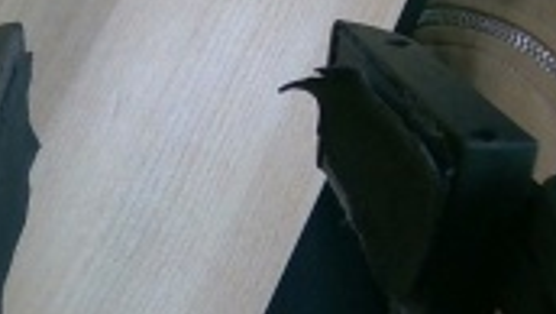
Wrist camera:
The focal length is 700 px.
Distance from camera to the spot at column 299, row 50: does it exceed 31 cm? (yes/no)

no

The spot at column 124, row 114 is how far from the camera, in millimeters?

The depth is 197 mm.

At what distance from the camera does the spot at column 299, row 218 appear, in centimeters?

Estimated at 22.2 cm.

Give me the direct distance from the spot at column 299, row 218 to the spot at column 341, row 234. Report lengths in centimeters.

roughly 8.9 cm

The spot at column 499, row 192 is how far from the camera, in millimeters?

It's about 80 mm away.

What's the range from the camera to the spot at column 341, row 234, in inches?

That's 12.2 in.

